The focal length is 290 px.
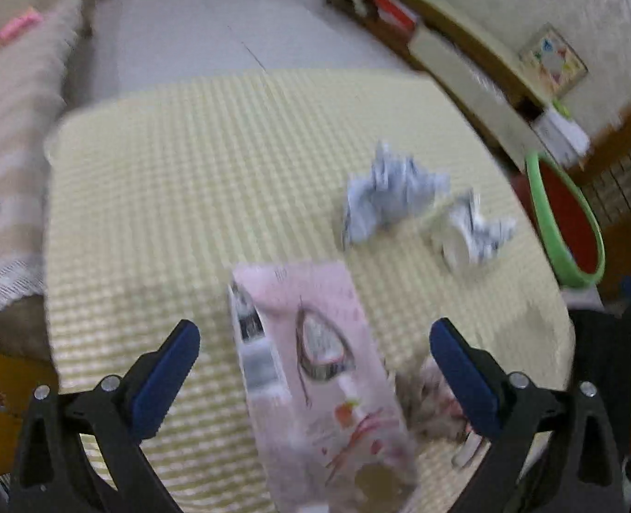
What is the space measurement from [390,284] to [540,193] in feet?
0.857

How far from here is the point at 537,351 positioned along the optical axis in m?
0.232

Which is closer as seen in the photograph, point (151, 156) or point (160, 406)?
point (160, 406)

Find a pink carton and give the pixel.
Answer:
(318,381)

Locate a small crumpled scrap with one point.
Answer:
(428, 395)

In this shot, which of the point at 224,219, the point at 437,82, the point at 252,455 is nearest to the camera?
the point at 252,455

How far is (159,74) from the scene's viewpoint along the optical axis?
0.800 m

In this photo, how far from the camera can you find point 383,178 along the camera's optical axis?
0.586ft

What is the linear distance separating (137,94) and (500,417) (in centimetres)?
36.1

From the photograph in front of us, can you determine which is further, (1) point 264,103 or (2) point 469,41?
(2) point 469,41

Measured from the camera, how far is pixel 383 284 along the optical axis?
21.3cm

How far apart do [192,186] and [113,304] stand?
107mm

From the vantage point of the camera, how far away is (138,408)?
0.059m

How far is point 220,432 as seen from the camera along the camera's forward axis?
149 millimetres

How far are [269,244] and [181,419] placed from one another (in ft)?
0.449

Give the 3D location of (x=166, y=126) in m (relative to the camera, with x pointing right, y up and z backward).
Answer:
(-0.137, 0.117, -0.215)

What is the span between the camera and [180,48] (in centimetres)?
88.1

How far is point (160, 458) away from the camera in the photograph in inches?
5.04

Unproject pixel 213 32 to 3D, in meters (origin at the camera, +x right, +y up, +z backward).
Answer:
(-0.483, 1.041, -0.968)
